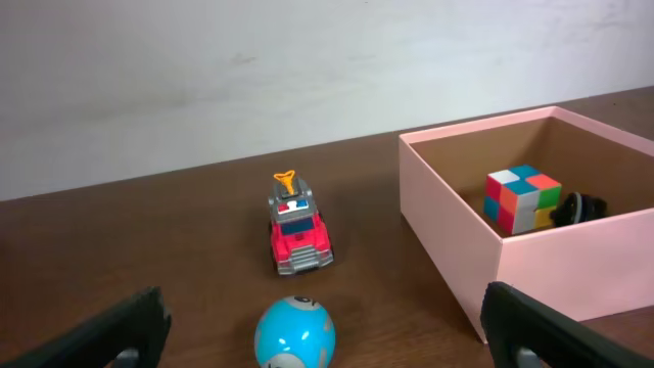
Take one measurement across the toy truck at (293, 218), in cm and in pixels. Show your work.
True size ≈ 10.8 cm
Edge pixels: (282, 174), (307, 271)
Size in pixels = √((307 − 282)² + (271 − 174)²) = 100 px
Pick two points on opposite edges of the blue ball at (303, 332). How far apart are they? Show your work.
True size ≈ 5.7 cm
Edge pixels: (255, 332), (334, 332)
Size in pixels = 334 − 255 = 79 px
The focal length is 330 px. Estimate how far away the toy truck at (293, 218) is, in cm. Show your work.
Depth = focal length × true size ÷ size in pixels = 330 × 10.8 ÷ 100 = 35.6 cm
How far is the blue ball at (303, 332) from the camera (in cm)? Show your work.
Depth = focal length × true size ÷ size in pixels = 330 × 5.7 ÷ 79 = 23.8 cm
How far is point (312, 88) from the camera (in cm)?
58.6
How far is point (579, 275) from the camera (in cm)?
22.9
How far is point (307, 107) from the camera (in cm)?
60.1
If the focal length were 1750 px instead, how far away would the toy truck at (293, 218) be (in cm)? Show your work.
Depth = focal length × true size ÷ size in pixels = 1750 × 10.8 ÷ 100 = 189.0 cm
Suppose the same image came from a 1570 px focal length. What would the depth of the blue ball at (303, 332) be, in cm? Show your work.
Depth = focal length × true size ÷ size in pixels = 1570 × 5.7 ÷ 79 = 113.3 cm
